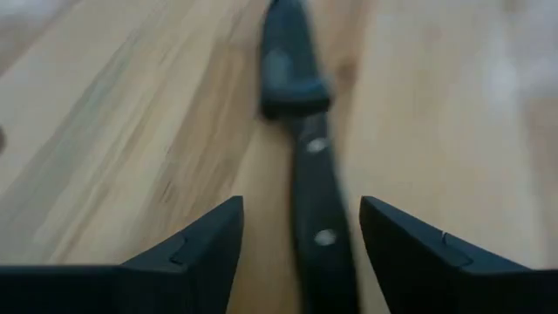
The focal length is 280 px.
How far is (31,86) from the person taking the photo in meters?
0.144

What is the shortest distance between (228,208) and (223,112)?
6.7 cm

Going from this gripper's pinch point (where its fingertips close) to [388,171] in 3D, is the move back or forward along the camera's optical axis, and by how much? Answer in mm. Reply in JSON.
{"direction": "forward", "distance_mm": 24}

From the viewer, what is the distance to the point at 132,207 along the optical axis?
0.388 ft

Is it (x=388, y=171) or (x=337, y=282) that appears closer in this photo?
(x=337, y=282)

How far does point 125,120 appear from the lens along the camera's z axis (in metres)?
0.137

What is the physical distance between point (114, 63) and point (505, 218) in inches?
8.29

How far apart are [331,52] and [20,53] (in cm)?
17.4

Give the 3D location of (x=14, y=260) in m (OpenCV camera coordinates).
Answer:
(-0.101, 0.038, 0.106)

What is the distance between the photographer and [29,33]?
0.527ft

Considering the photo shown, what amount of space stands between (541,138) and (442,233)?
12.4 centimetres

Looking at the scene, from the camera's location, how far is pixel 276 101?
0.430ft

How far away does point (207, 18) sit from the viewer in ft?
0.575

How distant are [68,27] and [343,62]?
0.536 feet

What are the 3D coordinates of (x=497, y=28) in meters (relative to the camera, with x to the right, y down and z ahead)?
(0.147, -0.089, 0.189)

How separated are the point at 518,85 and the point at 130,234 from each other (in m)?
0.220

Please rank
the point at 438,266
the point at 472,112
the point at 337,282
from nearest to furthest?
the point at 438,266 → the point at 337,282 → the point at 472,112

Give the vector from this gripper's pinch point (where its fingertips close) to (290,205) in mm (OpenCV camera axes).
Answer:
(-6, 0, 12)

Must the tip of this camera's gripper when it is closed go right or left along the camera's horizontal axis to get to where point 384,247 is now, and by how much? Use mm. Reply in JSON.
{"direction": "right", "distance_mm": 22}

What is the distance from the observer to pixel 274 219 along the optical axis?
120 mm

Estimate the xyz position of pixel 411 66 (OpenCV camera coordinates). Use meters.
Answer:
(0.077, -0.055, 0.167)

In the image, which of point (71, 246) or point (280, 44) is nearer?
point (71, 246)

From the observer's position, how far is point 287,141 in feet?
0.451

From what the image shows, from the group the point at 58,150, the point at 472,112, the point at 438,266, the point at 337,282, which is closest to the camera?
the point at 438,266

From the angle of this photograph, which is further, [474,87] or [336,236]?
[474,87]

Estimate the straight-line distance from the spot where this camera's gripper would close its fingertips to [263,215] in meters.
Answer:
0.021

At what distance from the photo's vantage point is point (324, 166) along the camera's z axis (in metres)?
0.120
